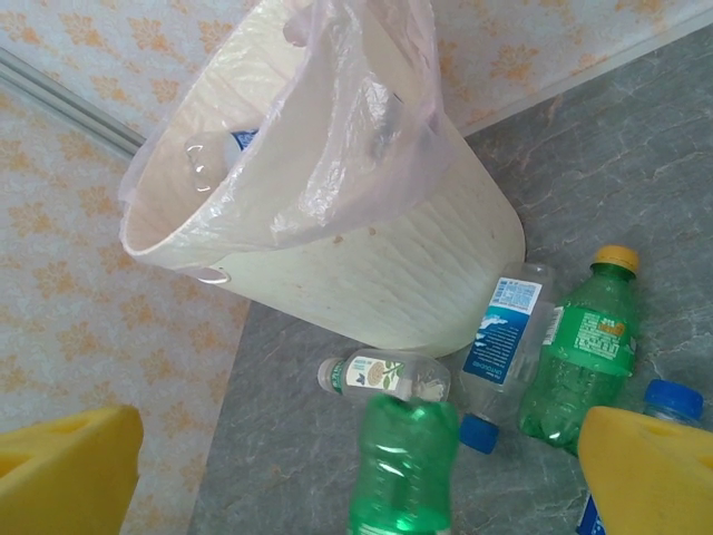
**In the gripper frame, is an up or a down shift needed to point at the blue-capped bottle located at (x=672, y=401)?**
In gripper coordinates, pointing straight at the blue-capped bottle located at (x=672, y=401) requires the gripper to move down.

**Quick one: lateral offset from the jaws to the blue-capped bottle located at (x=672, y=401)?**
The side-to-side move that centers the gripper on the blue-capped bottle located at (x=672, y=401) is 19.8 cm to the right.

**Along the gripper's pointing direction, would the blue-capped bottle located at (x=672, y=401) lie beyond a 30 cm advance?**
nope

